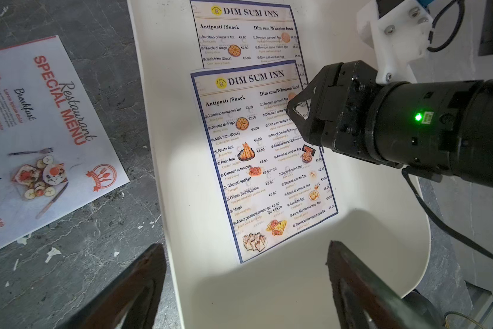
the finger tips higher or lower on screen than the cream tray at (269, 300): higher
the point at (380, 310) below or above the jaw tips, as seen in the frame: below
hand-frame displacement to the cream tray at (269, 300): right 0.9 inches; down 4.9 inches; forward 1.7 inches
